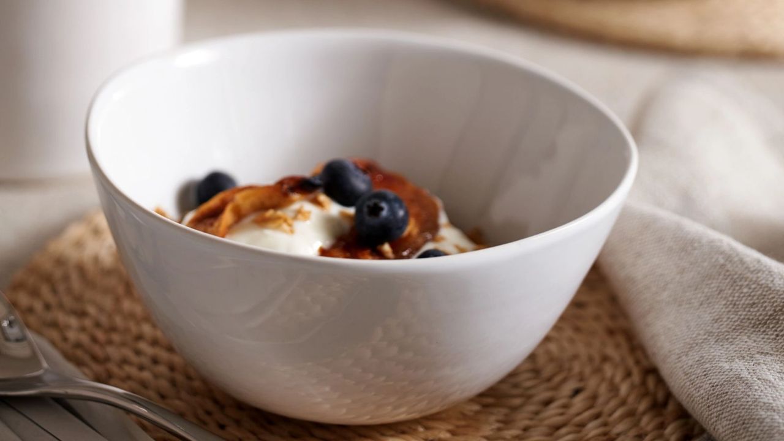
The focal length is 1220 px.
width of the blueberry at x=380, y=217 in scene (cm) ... 1.5
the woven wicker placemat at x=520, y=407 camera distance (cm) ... 32.5
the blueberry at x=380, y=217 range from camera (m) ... 0.323
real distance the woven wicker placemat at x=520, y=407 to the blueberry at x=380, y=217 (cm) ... 6.3
